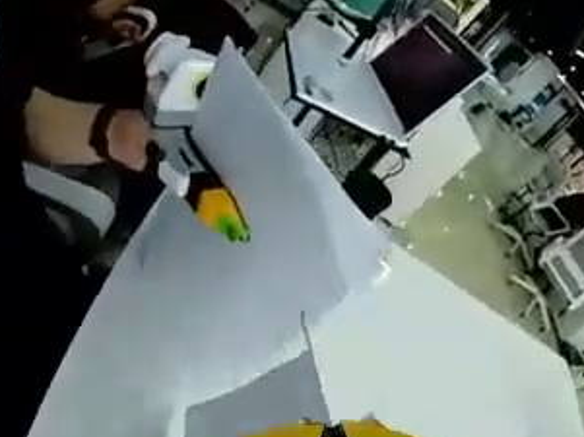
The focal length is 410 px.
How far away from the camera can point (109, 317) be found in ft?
1.321

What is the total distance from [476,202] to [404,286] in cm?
368.6

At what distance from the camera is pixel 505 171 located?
5.158 meters

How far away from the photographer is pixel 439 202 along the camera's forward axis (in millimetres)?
3379

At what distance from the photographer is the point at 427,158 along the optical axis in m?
2.162

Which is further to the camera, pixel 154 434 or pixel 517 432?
pixel 517 432

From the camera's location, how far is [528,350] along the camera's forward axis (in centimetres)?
89.3

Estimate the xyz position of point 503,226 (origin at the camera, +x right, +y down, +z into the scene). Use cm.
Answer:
(211.9, 6.2, 372.1)

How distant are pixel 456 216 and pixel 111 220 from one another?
330.4 cm

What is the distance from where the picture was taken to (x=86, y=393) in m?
0.334

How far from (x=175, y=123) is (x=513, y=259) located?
4011mm

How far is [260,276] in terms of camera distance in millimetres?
319

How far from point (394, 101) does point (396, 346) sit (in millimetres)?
539

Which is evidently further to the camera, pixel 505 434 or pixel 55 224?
pixel 505 434

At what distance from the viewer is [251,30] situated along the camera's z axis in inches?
63.51

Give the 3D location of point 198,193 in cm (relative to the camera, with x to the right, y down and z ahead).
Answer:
(-7.5, -2.0, 32.1)

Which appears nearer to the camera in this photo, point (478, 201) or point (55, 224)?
point (55, 224)

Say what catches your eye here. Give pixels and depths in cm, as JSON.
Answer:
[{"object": "table", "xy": [99, 408], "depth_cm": 33.2}]
